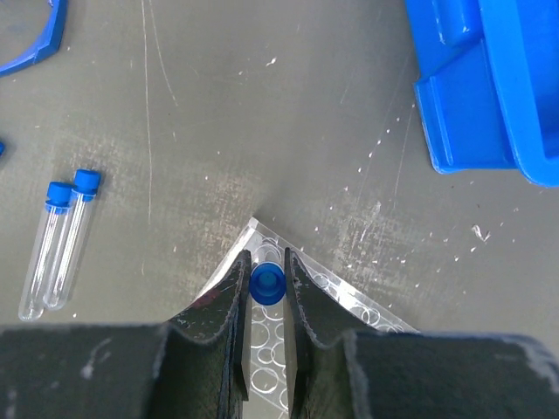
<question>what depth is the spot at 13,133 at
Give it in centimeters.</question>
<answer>I'd estimate 20.1 centimeters.</answer>
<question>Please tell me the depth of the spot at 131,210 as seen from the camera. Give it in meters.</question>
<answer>I'd estimate 0.207 meters.</answer>
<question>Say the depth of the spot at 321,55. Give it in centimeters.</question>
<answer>That's 19.6 centimeters.</answer>
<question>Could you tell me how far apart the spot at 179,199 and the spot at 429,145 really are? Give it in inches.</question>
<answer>I get 5.9 inches.</answer>
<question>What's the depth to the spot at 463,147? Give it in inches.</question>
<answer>Looks like 6.7 inches.</answer>
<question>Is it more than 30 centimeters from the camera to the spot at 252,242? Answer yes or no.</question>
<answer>no</answer>
